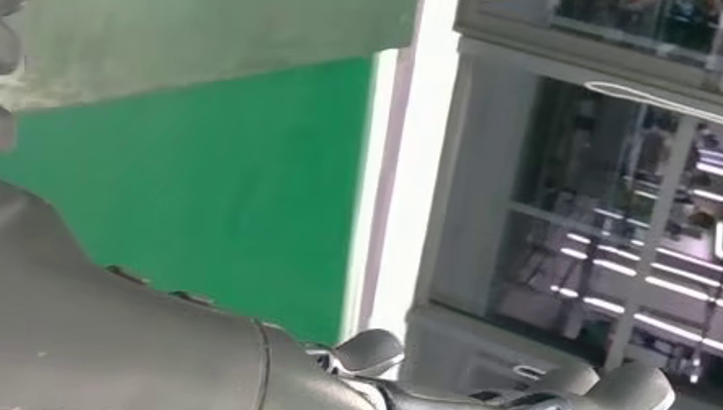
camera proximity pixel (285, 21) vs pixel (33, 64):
Pixel (33, 64)
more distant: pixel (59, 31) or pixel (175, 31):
Pixel (175, 31)
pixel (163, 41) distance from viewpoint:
22.8 inches
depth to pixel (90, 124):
21.7 inches
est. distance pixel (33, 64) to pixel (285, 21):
10.7 inches
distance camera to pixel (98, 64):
21.0 inches
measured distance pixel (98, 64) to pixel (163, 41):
2.4 inches
